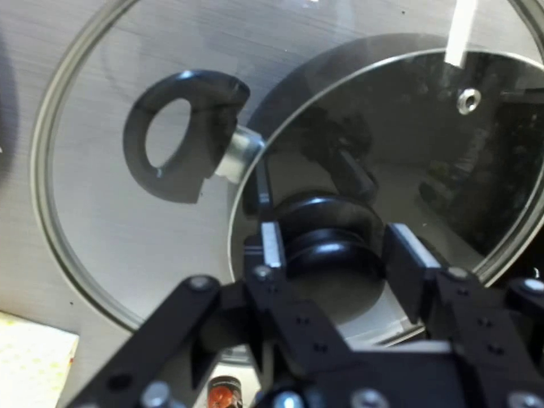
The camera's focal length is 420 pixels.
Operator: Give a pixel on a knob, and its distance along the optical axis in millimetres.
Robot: (334, 264), 159 millimetres
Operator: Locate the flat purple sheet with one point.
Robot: I don't see any flat purple sheet in this image.
